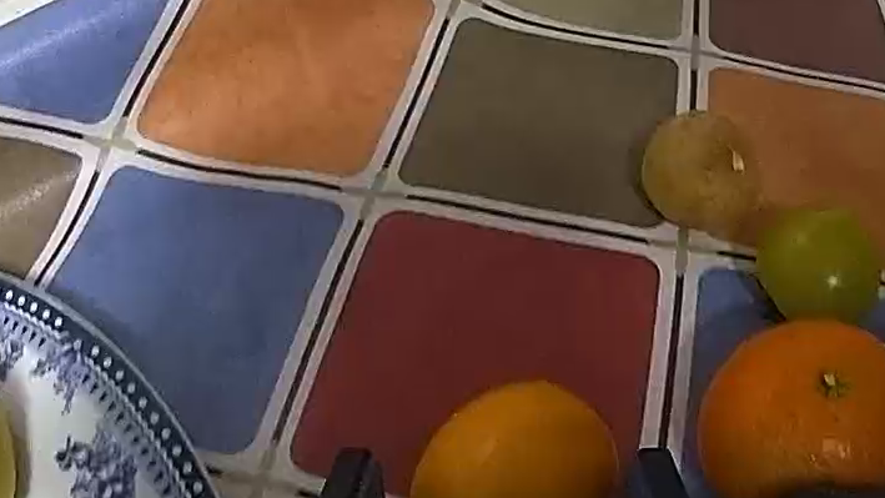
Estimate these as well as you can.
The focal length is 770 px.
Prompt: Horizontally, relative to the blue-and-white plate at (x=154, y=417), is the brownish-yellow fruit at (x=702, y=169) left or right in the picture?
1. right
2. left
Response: 1.

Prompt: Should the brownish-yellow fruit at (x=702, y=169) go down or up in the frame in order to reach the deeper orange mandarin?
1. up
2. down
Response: 2.

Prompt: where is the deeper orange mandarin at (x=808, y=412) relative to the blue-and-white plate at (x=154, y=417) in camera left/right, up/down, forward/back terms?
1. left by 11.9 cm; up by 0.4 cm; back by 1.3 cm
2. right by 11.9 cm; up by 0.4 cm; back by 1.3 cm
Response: 2.

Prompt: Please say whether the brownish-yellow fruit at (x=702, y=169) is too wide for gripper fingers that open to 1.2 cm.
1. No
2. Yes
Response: 2.

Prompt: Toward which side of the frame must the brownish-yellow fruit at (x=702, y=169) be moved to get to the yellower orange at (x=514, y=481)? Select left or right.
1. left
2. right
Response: 1.

